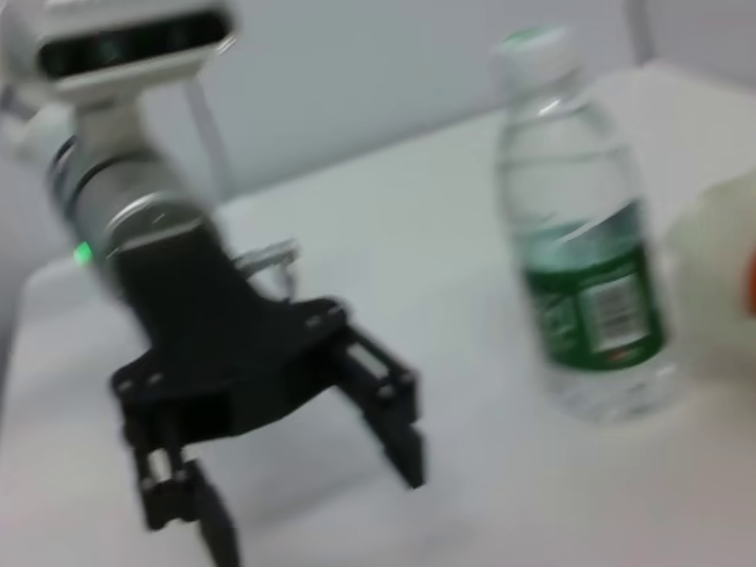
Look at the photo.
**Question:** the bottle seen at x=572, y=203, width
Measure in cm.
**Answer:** About 5.6 centimetres

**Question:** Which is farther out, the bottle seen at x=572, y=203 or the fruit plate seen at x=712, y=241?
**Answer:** The fruit plate

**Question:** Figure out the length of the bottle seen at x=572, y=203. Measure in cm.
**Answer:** About 17.8 centimetres

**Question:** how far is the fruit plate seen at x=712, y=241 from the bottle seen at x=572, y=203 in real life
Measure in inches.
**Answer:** About 4.4 inches

